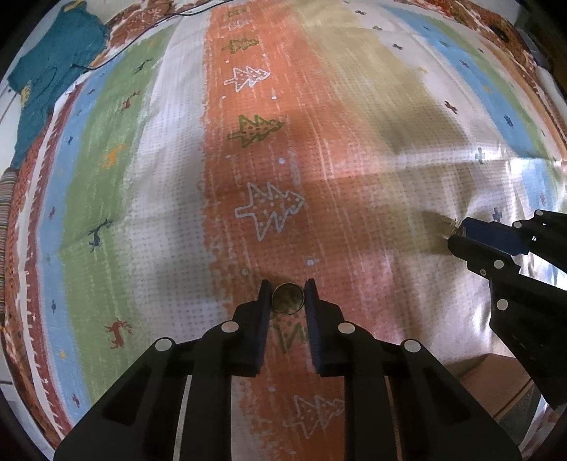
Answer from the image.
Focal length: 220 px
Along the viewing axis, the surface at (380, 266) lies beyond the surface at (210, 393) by eight centimetres.
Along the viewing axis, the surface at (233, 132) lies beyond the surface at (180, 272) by two centimetres.
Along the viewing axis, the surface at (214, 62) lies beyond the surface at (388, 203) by four centimetres.
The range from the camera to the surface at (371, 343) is seven centimetres.
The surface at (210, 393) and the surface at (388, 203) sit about fourteen centimetres from each other.
